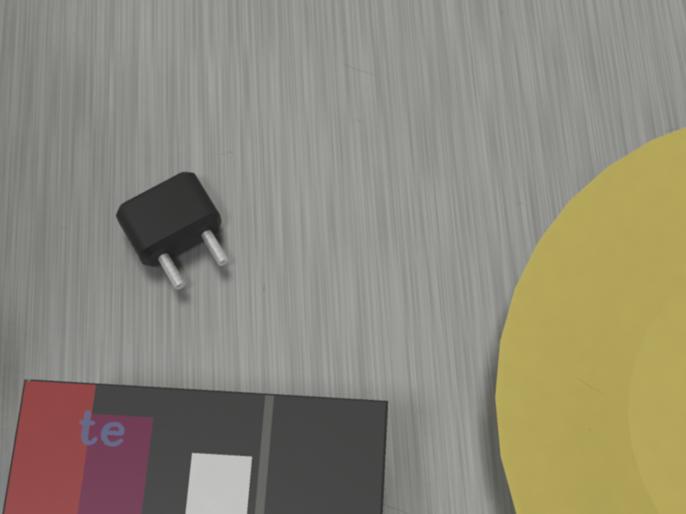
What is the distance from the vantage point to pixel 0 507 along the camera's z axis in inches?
17.25

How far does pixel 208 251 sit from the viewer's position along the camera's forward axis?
0.475 m

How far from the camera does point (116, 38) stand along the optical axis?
0.510 meters

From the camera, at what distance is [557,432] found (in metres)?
0.433

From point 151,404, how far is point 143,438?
0.037 feet

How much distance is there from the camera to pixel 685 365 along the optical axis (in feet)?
1.488

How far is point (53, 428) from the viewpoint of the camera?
1.235 ft

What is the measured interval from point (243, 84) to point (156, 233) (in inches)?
3.26

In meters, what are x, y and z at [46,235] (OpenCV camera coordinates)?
(-0.119, -0.008, 0.477)

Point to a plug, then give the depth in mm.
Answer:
[171,223], 460 mm

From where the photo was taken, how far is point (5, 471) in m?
0.443

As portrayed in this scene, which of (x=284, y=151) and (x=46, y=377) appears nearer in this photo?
(x=46, y=377)

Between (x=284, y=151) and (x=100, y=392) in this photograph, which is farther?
(x=284, y=151)

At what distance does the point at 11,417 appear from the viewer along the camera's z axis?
45.0 cm

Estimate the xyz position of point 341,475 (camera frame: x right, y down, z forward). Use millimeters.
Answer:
(-1, 68, 371)

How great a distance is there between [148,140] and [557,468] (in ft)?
0.690

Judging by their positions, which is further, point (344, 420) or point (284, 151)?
point (284, 151)

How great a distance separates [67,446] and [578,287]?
0.198 metres
